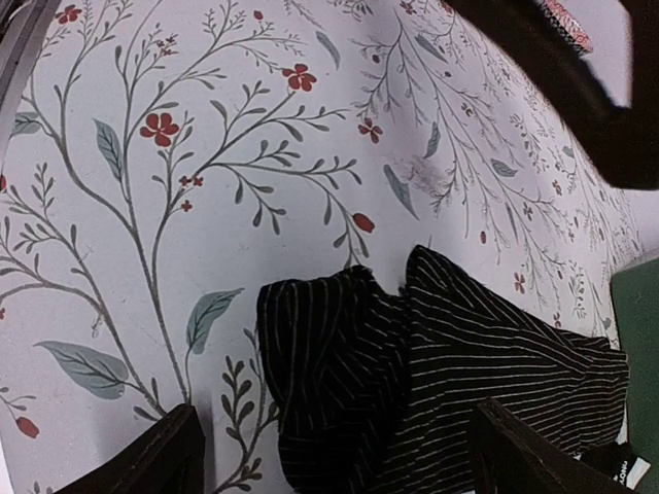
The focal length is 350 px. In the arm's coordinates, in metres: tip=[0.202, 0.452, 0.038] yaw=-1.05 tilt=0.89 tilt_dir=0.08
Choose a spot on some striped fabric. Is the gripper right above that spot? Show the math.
Striped fabric: at (365, 362)
Spot straight below the gripper: (320, 418)
Offset right in the image ≈ 0.018 m
Offset up in the image ≈ 0.017 m
Image right, in the arm's axes = (cos(yaw), sin(yaw)) = (cos(-1.05), sin(-1.05)) = (0.498, -0.867)
Image up, in the arm's axes = (-sin(yaw), cos(yaw)) = (0.867, 0.498)
Move = offset right × image right + offset up × image up = 0.018 × (0.498, -0.867) + 0.017 × (0.867, 0.498) = (0.024, -0.007) m
Target = tip + move = (0.202, 0.452) + (0.024, -0.007) = (0.226, 0.445) m
Length of the move = √(0.024² + (-0.007)²) = 0.025 m
Lined up (within 0.02 m)? 0.025 ≥ 0.02, so no
